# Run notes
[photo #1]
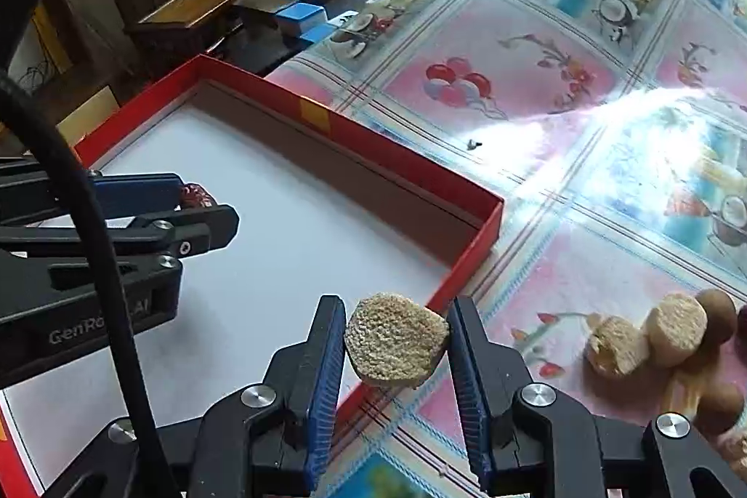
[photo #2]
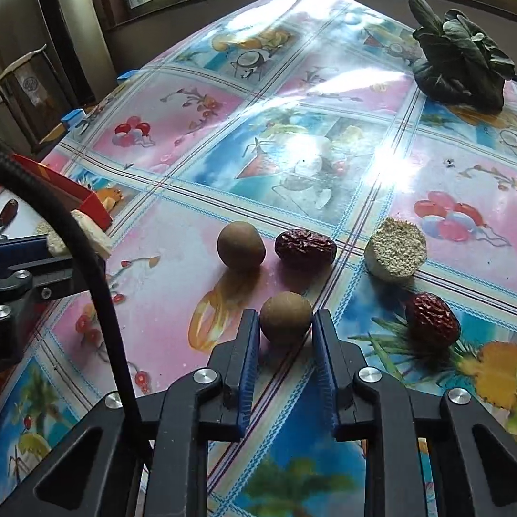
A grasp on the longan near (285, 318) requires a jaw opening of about two centimetres.
